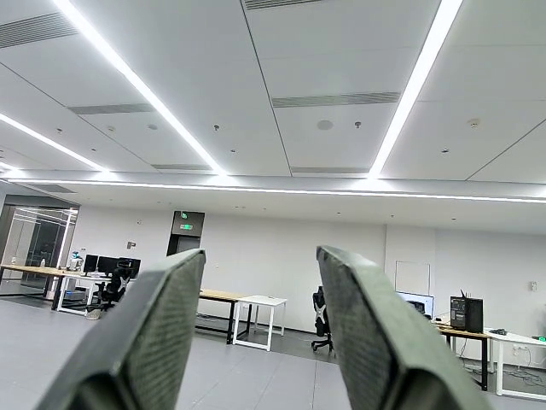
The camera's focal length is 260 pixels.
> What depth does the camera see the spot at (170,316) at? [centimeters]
about 7.1 centimeters
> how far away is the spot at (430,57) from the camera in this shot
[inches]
about 63.6 inches
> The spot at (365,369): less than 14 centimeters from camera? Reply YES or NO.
YES
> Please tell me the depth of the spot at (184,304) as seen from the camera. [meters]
about 0.079 meters
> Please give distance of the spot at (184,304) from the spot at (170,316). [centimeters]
about 0.8 centimeters
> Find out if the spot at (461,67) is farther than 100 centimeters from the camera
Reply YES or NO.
YES
